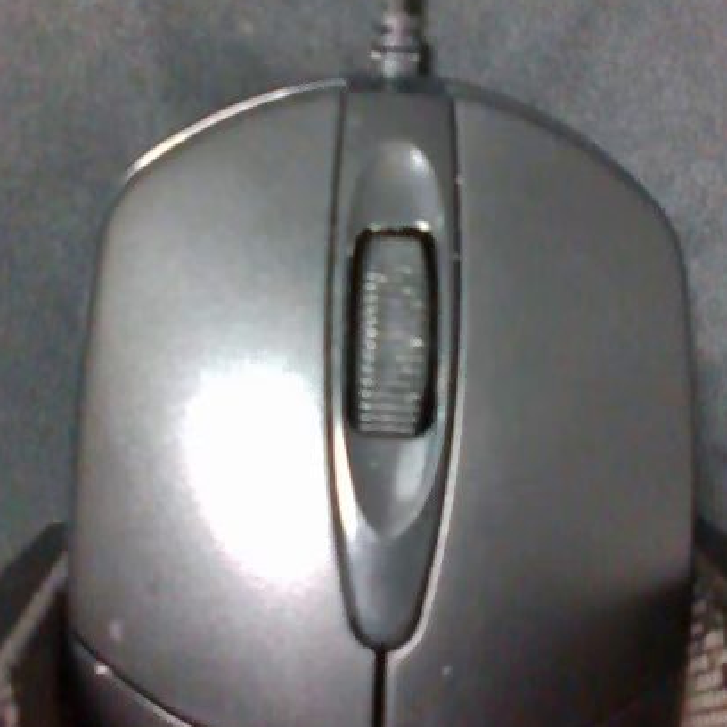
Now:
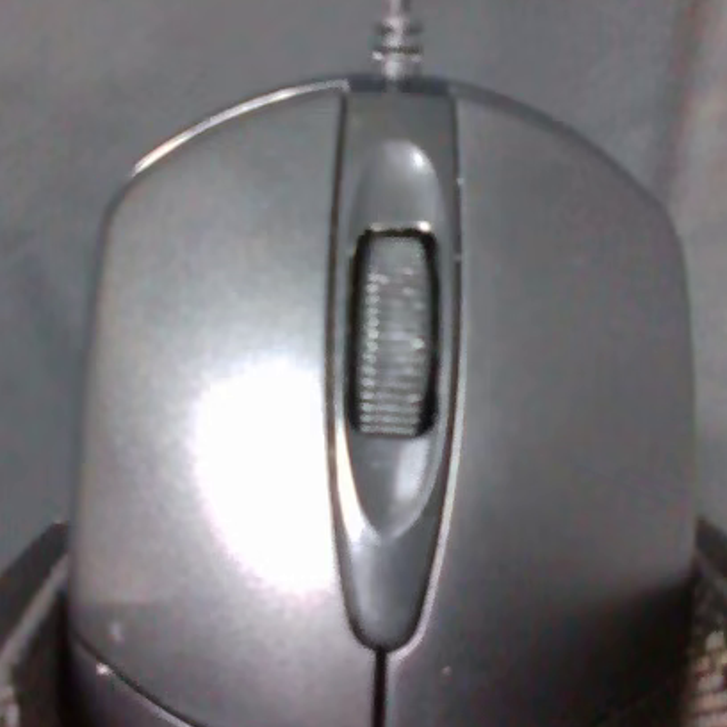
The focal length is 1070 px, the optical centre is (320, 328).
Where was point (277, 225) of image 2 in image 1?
moved
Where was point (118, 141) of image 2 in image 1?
out of view
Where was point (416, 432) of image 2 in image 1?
moved
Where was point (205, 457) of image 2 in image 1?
moved
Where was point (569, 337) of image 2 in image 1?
moved
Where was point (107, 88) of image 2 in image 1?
out of view
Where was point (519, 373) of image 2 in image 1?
moved
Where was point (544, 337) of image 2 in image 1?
moved
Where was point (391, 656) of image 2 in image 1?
moved
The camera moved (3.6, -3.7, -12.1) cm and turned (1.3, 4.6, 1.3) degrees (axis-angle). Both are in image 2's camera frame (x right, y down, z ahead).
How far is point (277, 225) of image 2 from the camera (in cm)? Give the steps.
Match in image 1: it moved, so can't triangulate
Estimated depth ~ 10.4 cm
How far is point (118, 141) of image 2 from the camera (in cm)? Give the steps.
Match in image 1: out of view, so can't triangulate
Estimated depth ~ 22.9 cm
